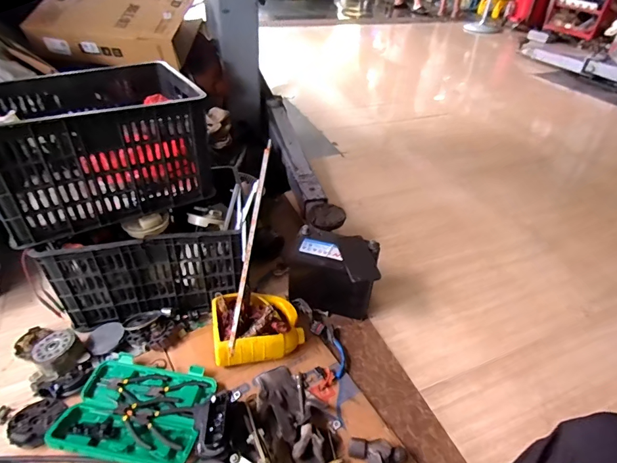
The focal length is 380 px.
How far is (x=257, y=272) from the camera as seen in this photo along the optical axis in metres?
1.277

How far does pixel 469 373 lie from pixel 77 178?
3.523ft

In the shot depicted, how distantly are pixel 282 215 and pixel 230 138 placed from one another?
37.7 cm

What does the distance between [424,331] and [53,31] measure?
6.276 feet

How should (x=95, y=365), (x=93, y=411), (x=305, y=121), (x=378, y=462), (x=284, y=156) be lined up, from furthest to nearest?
(x=305, y=121), (x=284, y=156), (x=95, y=365), (x=93, y=411), (x=378, y=462)

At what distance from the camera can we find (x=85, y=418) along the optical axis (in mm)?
845

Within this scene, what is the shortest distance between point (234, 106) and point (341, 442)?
1.572m

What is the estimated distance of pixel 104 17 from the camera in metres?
1.651

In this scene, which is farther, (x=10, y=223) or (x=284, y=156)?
(x=284, y=156)

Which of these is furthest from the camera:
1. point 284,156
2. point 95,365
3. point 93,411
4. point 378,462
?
point 284,156

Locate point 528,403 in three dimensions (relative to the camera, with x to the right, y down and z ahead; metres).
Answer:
(0.536, 0.418, 0.933)

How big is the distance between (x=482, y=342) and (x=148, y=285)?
3.051 feet

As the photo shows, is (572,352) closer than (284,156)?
Yes

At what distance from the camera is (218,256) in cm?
103.4

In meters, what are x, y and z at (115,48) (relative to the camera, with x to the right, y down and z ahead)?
(-0.807, -0.764, 1.619)

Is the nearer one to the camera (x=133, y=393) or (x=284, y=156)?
(x=133, y=393)

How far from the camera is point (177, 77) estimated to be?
1.074 meters

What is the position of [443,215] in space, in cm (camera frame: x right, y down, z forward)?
(52.6, -6.3, 149.7)

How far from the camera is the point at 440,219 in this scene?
1.478 m

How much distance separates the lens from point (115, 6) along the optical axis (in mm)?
1678

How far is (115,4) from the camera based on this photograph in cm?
167.8

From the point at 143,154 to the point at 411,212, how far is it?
1001mm

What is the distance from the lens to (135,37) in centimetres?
159.5
